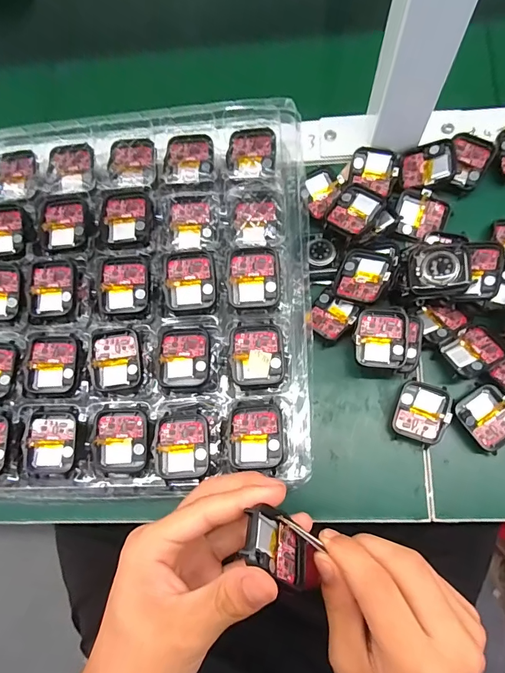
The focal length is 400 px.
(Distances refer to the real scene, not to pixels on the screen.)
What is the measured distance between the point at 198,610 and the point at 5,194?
13.74 inches

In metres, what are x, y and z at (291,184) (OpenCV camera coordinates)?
(0.029, -0.109, 0.317)

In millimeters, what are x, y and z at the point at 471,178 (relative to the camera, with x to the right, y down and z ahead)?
(178, -124, 348)

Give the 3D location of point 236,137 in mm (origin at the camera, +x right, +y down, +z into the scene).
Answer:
(-13, -153, 345)

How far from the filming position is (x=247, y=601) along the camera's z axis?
0.171 metres

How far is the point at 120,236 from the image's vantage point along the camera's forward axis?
32.1 cm

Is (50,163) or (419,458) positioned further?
(50,163)

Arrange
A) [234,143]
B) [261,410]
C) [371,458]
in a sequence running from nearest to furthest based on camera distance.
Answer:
[261,410] < [371,458] < [234,143]

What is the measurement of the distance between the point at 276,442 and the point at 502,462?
17.6 cm

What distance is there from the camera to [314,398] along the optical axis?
12.21 inches

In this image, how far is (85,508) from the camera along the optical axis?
0.296 m

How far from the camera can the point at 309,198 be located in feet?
1.175

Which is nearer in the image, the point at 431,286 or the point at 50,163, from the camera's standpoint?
the point at 431,286

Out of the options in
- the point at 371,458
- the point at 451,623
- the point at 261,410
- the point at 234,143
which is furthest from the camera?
the point at 234,143

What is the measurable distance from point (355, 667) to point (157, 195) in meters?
0.343

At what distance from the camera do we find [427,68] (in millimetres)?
298

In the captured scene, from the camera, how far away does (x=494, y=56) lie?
0.397m

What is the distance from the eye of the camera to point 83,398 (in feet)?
0.928

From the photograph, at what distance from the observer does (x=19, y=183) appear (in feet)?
1.172

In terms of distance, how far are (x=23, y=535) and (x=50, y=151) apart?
98.4 centimetres

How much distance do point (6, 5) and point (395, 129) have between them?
1.078 metres

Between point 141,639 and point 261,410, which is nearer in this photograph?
point 141,639

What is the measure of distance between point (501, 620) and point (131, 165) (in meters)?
1.187
